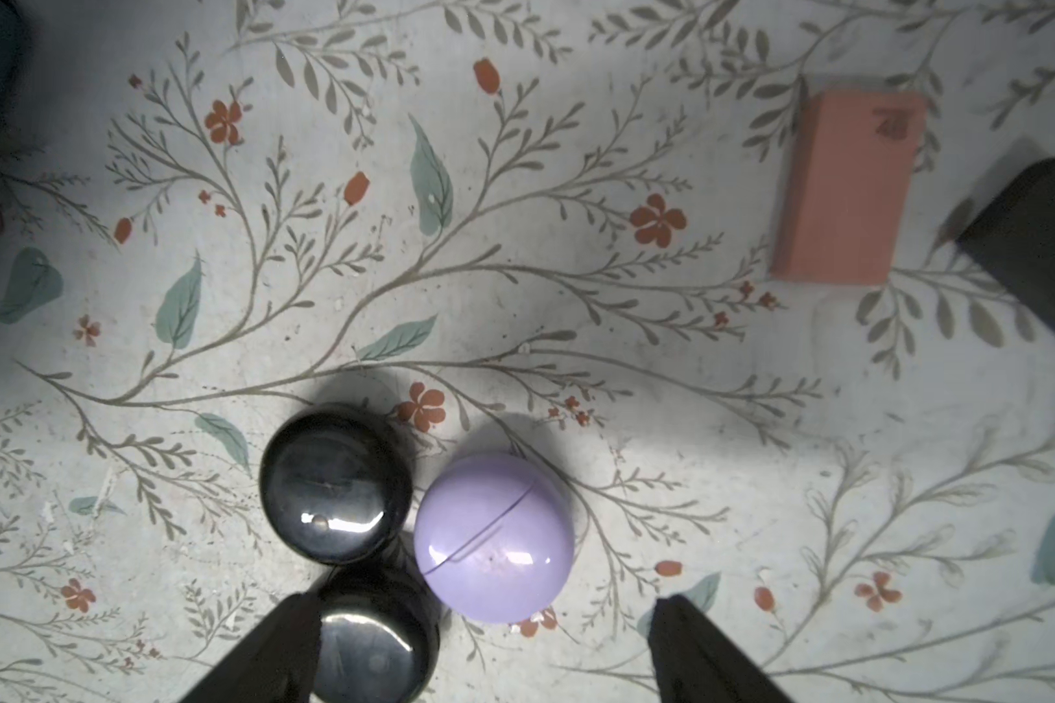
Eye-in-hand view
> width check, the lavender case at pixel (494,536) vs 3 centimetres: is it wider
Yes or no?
Yes
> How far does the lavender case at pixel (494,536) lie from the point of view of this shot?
Approximately 125 millimetres
